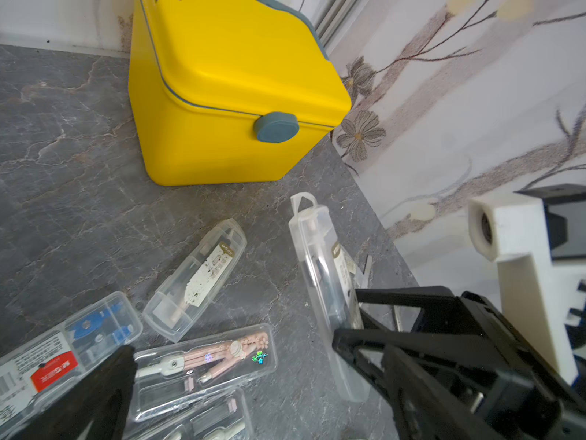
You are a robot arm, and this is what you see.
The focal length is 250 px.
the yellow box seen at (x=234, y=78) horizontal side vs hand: left
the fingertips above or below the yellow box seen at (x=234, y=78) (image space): below
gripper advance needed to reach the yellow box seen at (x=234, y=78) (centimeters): 14.6
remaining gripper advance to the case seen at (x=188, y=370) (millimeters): 75
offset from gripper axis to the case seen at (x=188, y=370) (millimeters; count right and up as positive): [-63, -123]
